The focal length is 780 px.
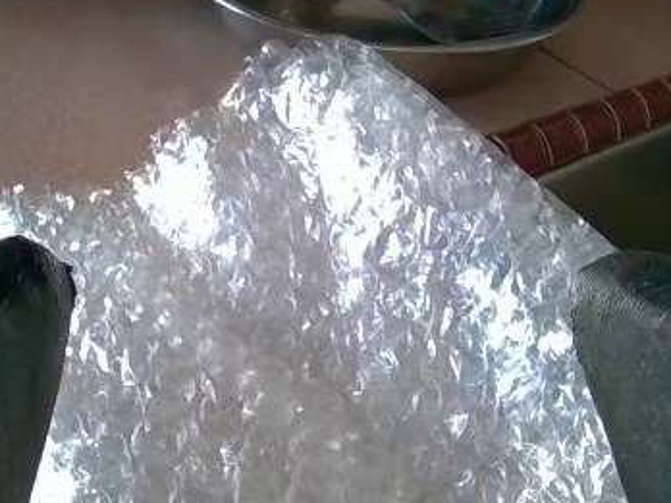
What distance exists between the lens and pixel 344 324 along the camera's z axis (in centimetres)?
16.9

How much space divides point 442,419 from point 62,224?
0.353ft

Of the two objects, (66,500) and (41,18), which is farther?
(41,18)

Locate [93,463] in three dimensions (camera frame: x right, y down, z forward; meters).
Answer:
(-0.046, 0.040, 0.144)

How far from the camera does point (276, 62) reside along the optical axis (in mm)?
209

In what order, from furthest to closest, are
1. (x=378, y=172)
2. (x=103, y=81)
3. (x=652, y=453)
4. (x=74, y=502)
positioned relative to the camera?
1. (x=103, y=81)
2. (x=378, y=172)
3. (x=74, y=502)
4. (x=652, y=453)

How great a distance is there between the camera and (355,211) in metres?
0.188

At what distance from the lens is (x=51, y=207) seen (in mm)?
200

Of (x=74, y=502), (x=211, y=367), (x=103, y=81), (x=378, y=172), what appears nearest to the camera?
(x=74, y=502)

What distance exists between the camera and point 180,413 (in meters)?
0.152

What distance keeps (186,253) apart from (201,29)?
0.182 meters

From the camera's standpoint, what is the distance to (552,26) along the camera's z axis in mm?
296

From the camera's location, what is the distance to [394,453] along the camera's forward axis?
14.8 centimetres

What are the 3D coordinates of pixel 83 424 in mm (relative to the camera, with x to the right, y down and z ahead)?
(-50, 35, 150)

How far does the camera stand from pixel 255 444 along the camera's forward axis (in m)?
0.148

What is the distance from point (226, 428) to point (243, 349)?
0.020 meters

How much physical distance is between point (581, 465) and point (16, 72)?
256 millimetres

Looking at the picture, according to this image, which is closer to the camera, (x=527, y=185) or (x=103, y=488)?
(x=103, y=488)

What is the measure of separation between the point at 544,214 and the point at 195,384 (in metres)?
0.084

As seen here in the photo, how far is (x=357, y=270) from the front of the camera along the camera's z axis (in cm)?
17.8

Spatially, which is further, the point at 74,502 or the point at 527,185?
the point at 527,185

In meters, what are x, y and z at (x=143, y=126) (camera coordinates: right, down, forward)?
(-0.070, -0.045, 0.273)

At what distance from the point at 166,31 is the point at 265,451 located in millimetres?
237
